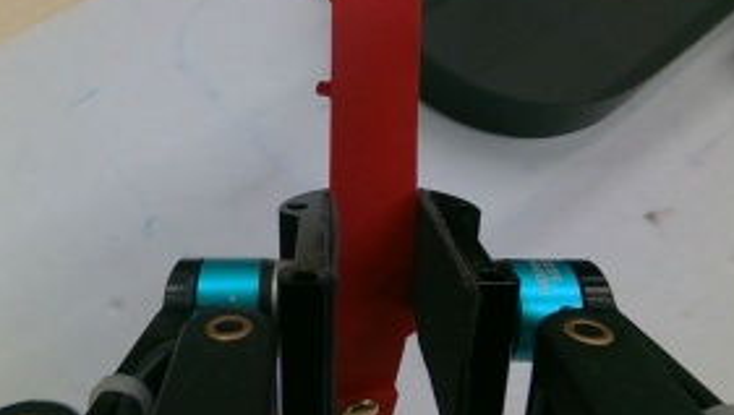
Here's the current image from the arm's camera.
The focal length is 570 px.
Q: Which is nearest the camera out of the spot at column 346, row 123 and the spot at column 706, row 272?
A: the spot at column 346, row 123
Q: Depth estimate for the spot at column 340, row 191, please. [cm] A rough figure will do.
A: 10 cm
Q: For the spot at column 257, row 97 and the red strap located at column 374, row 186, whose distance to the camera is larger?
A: the spot at column 257, row 97
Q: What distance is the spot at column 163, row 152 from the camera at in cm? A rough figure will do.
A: 24 cm
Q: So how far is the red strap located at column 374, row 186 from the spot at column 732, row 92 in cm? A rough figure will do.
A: 28 cm
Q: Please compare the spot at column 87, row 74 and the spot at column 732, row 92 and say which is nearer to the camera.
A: the spot at column 87, row 74
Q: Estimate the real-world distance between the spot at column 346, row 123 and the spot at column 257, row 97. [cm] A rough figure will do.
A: 17 cm
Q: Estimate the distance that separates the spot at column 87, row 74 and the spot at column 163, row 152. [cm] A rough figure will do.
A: 5 cm
